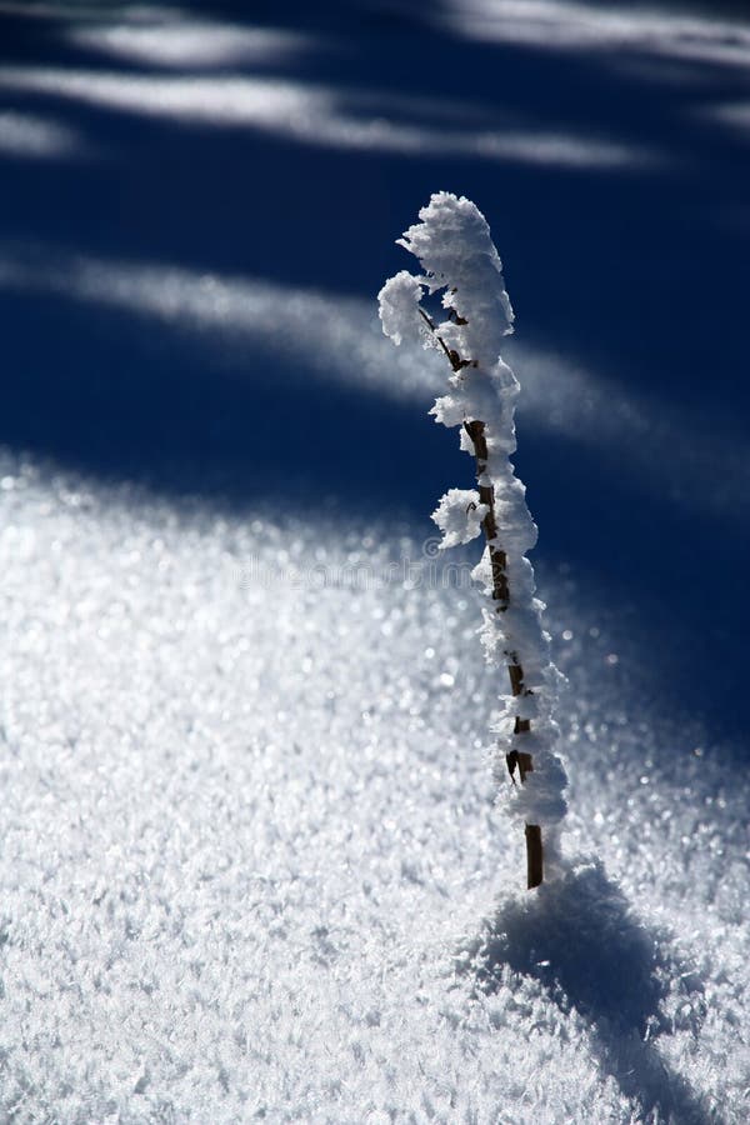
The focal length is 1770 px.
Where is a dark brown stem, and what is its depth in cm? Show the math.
Location: (499, 604)
Endpoints: (459, 319), (539, 884)
Apparent size = √((539 - 459)² + (884 - 319)²) = 571 px
Actual size ≈ 16.0 cm
Distance = focal length · actual size / apparent size = 1770 · 16.0 / 571 = 49.6 cm
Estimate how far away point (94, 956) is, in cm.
51.7
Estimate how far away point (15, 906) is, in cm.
53.6
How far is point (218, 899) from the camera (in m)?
0.55
